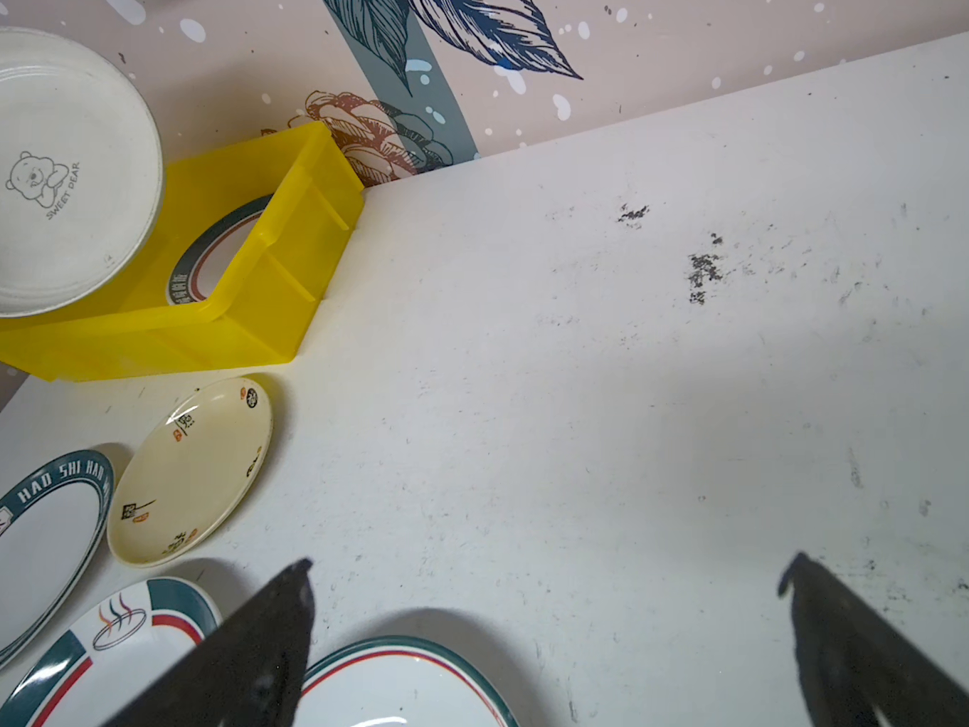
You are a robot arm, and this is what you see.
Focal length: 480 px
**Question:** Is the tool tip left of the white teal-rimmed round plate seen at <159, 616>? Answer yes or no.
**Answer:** No

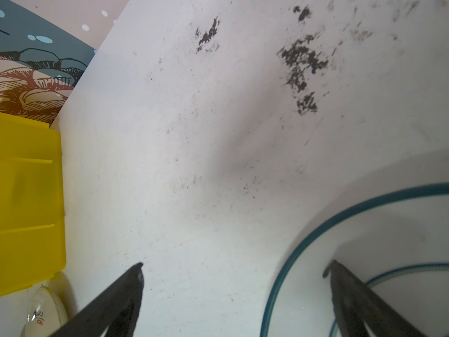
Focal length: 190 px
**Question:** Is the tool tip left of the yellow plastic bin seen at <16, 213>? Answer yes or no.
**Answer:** No

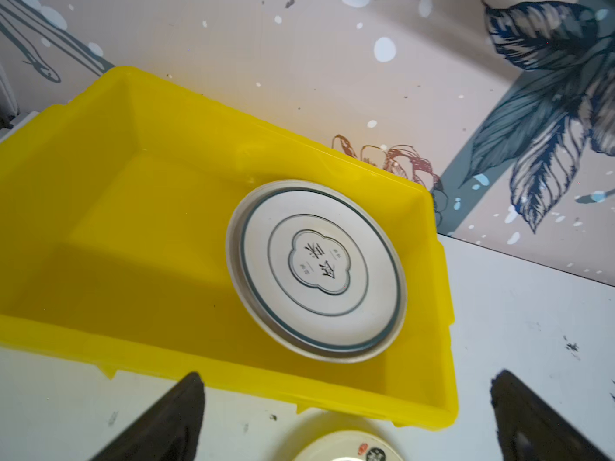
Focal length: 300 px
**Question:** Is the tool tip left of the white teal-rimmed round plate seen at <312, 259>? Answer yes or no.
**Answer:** No

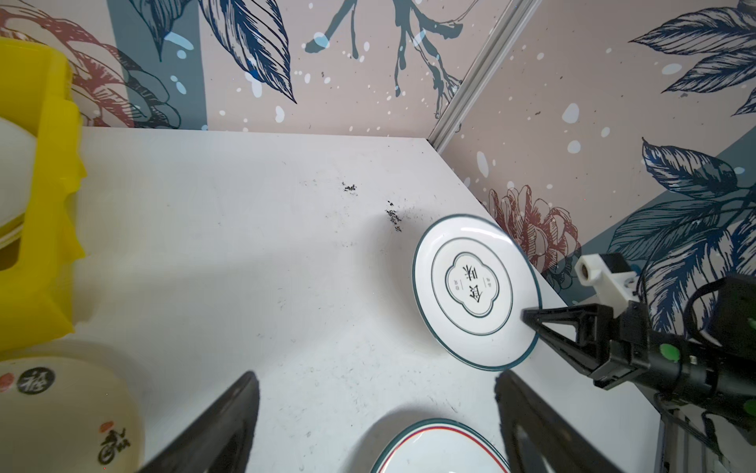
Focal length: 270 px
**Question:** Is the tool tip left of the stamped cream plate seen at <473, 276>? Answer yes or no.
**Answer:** Yes

